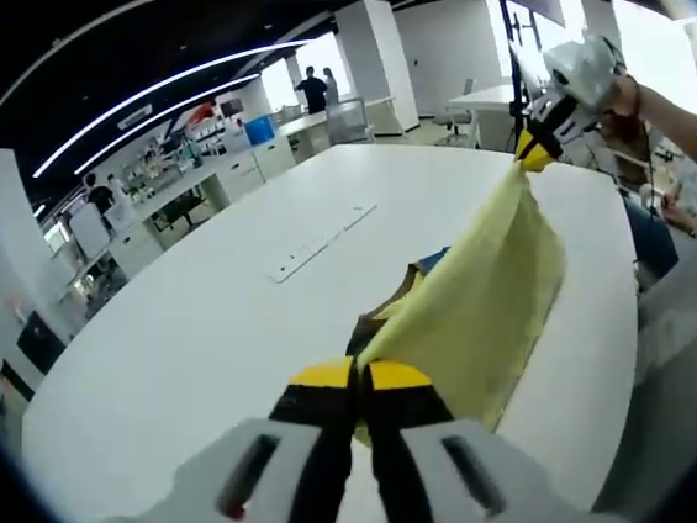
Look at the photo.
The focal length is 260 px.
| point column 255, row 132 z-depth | 2.36 meters. |
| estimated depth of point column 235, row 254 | 0.61 meters. |
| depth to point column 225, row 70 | 4.78 meters. |
